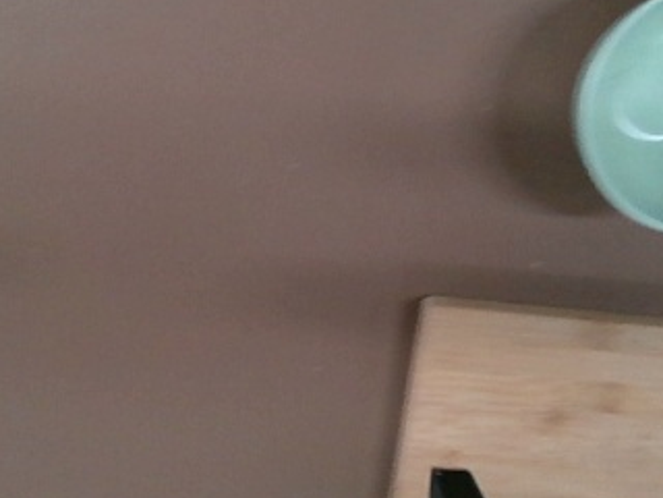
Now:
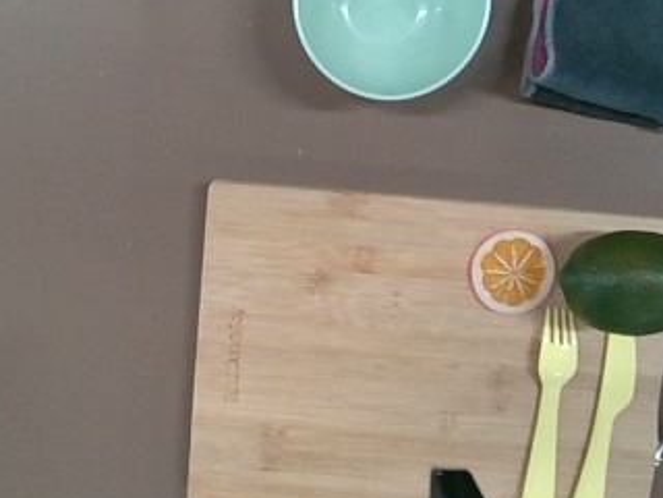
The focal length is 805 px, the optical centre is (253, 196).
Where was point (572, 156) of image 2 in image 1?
out of view
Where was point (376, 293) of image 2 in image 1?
[620, 435]
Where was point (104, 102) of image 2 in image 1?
[296, 201]
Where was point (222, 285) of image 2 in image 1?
[435, 422]
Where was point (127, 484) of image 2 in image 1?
out of view
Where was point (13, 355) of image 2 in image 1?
[171, 487]
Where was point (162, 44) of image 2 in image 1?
[374, 131]
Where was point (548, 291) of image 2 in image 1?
out of view
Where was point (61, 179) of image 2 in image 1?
[237, 291]
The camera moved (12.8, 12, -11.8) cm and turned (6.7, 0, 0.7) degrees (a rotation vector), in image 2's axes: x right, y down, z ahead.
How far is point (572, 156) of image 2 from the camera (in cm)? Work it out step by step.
Same point in image 1: out of view, so can't triangulate
Depth by eye ~ 55.0 cm
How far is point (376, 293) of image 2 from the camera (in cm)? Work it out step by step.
Same point in image 1: (620, 435)
Lens distortion: small
Corrected for the turn = (620, 435) rotated by (-6.7, 0, -0.7) degrees = (639, 537)
Shift in x = 639 - 376 = 263 px
Pixels from centre = 639 - 253 = 386 px
Depth = (focal length * move right - pixels from centre * move ahead) / shift = (805 * 12.8 - 386 * (-11.8)) / 263 = (10304 - (-4554.8)) / 263 = 14858.8 / 263 = 56.5 cm
